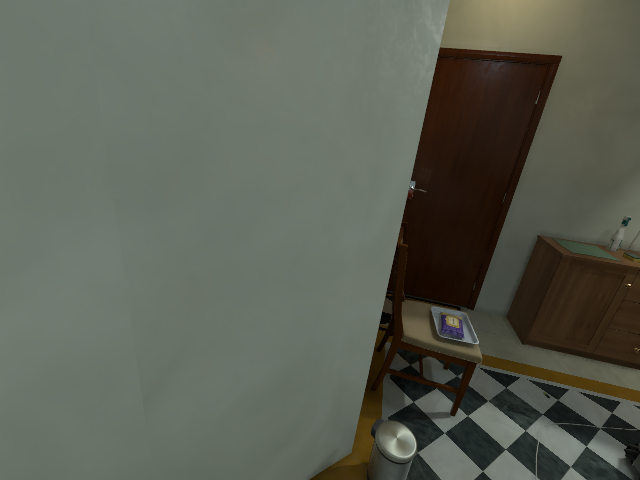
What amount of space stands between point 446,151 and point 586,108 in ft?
3.052

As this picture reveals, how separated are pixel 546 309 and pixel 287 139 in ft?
8.044

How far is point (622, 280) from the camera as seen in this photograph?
6.785ft

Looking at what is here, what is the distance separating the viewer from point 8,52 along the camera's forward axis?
42.5 cm

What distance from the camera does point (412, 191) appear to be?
2581mm

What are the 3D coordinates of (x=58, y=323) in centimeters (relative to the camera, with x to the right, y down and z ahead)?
(-50.1, 16.0, 58.1)

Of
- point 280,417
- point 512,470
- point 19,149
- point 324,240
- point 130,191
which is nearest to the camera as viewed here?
point 19,149

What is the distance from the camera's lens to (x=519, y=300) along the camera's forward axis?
8.444ft

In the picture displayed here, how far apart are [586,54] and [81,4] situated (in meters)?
2.799

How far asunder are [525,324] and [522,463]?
1182mm

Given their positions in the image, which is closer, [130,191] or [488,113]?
[130,191]

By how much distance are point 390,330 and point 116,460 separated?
1629mm

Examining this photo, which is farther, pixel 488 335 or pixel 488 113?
pixel 488 335

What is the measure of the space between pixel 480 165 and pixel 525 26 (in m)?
0.930

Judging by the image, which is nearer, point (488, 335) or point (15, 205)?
point (15, 205)

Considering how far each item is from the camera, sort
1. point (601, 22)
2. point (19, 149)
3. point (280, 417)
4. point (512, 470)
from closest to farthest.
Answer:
point (19, 149) → point (280, 417) → point (512, 470) → point (601, 22)

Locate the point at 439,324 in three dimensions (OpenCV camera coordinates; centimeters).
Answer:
(68.9, 48.7, 174.9)

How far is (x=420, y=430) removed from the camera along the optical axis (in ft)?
5.298

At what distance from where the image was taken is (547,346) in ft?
7.779

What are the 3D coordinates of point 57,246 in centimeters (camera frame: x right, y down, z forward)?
(-46.4, 1.1, 53.6)

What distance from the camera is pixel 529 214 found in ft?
7.975

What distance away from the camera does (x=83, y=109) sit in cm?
48.9

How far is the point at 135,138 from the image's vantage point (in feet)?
1.773
